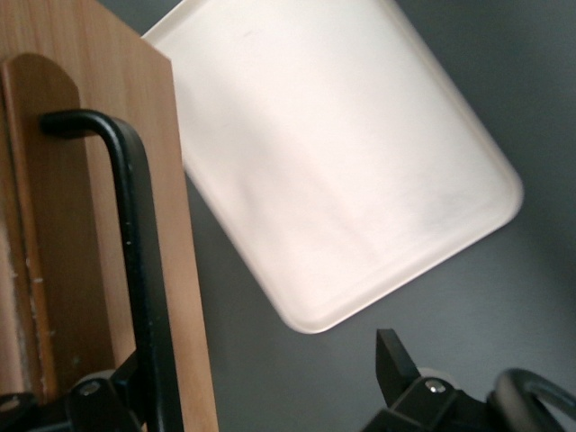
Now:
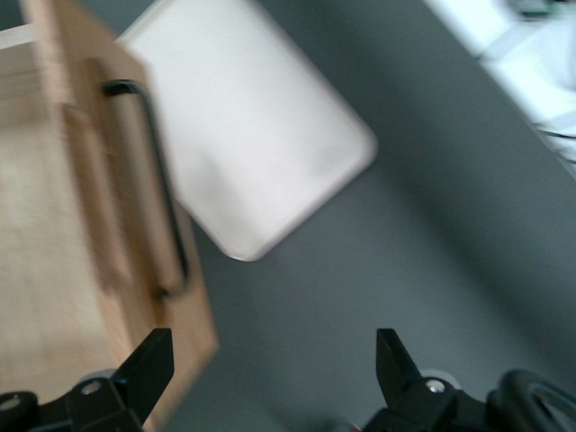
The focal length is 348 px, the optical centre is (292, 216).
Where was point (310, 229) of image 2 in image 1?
[407, 303]
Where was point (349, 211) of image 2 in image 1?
[469, 287]
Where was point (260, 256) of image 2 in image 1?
[329, 326]
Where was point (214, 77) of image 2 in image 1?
[299, 72]
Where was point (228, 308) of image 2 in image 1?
[276, 389]
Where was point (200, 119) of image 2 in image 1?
[271, 128]
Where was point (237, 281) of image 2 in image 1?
[293, 356]
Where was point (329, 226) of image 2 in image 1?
[436, 304]
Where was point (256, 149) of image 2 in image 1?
[346, 182]
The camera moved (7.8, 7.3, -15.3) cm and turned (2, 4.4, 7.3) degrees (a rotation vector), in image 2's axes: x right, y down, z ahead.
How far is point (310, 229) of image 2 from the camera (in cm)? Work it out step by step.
Match in image 1: (407, 303)
Lens distortion: small
Without the rotation = (407, 303) rotated by (-2, -4.4, -7.3) degrees = (390, 300)
Shift in x = 390 - 310 = 80 px
Pixels from centre = 390 - 292 = 98 px
Depth = (focal length × move right - pixels from centre × move ahead) / shift = (348 × 7.8 - 98 × (-15.3)) / 80 = (2714.4 - (-1499.4)) / 80 = 4213.8 / 80 = 52.7 cm
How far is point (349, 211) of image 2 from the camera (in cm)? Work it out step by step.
Match in image 1: (469, 287)
Lens distortion: small
Without the rotation = (469, 287) rotated by (-2, -4.4, -7.3) degrees = (446, 276)
Shift in x = 446 - 349 = 97 px
Pixels from centre = 446 - 292 = 154 px
Depth = (focal length × move right - pixels from centre × move ahead) / shift = (348 × 7.8 - 154 × (-15.3)) / 97 = (2714.4 - (-2356.2)) / 97 = 5070.6 / 97 = 52.3 cm
